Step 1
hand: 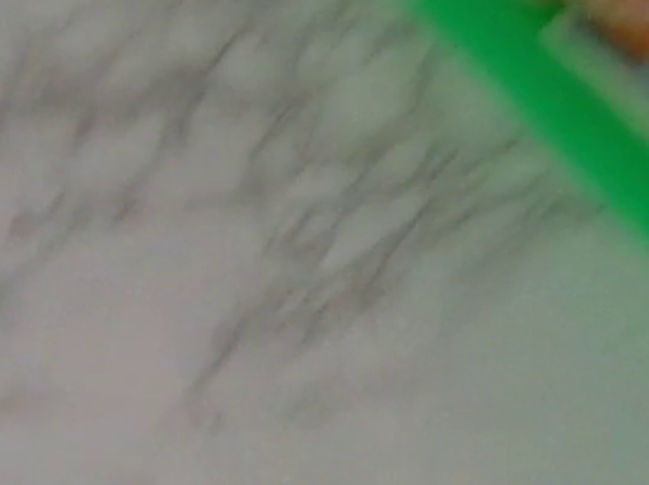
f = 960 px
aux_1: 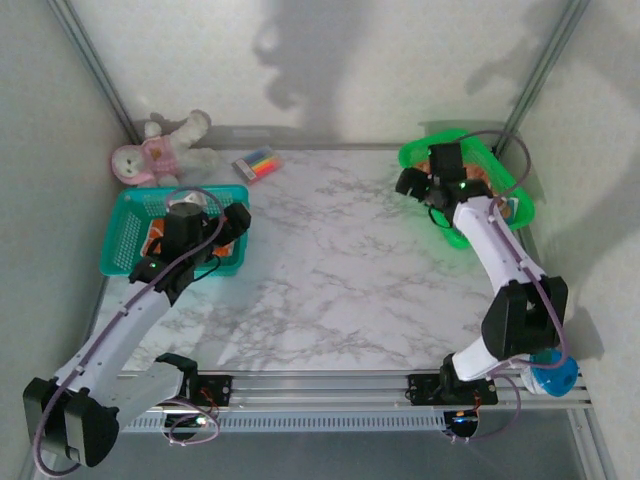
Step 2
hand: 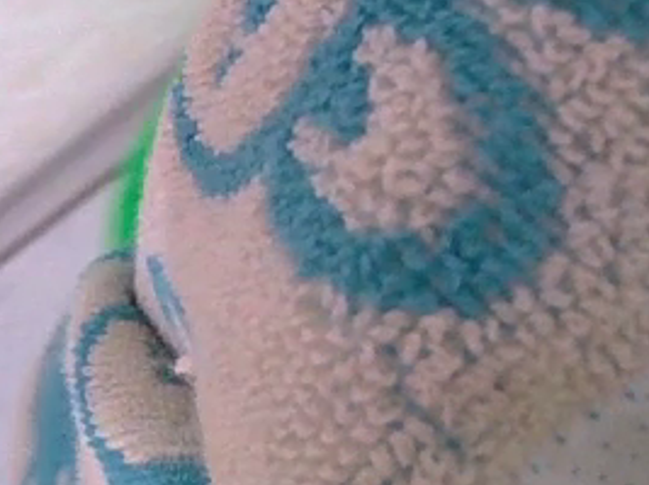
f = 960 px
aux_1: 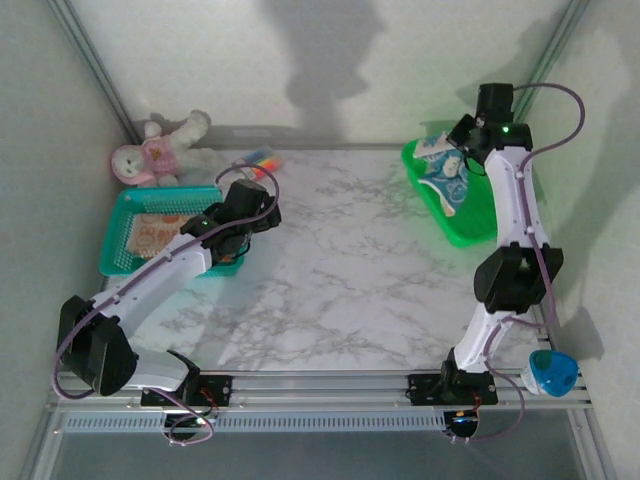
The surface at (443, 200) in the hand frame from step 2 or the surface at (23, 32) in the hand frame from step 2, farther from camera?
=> surface at (23, 32) in the hand frame from step 2
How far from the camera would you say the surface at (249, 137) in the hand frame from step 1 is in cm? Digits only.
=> 32.0
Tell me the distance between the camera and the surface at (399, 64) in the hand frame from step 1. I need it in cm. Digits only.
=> 30.9
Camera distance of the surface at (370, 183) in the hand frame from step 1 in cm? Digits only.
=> 30.5
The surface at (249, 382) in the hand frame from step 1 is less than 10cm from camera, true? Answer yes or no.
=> no
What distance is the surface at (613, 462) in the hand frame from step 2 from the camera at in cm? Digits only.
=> 6.5
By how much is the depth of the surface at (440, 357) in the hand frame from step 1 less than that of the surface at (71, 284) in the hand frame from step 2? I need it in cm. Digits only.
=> 16.9
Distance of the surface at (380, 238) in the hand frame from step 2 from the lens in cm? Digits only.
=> 6.3
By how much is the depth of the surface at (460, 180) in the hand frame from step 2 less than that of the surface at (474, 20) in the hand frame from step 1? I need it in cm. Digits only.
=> 14.1
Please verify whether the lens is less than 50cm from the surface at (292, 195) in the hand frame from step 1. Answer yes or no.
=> yes
